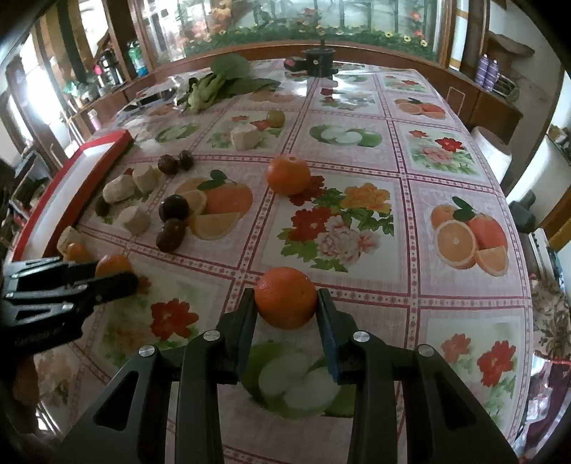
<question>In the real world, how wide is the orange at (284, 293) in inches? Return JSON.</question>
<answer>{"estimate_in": 1.2}</answer>
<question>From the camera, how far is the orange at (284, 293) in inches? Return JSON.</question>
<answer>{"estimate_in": 4.0}</answer>
